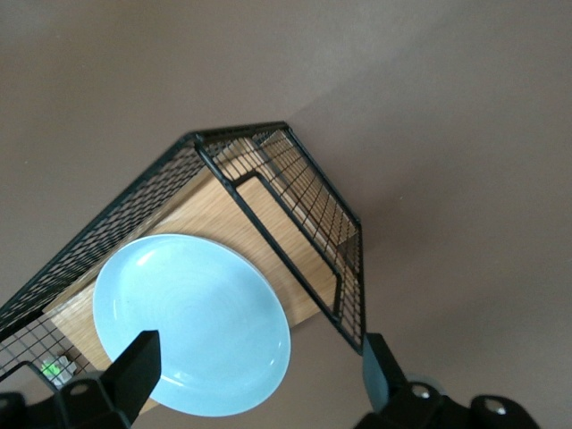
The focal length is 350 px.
The plate at column 185, row 286 — how far ahead of the fingertips along the approach axis? Roughly is fine.
13cm.
side-to-side offset of the plate at column 185, row 286 from fingertips
Roughly is fine.
Left 8cm.
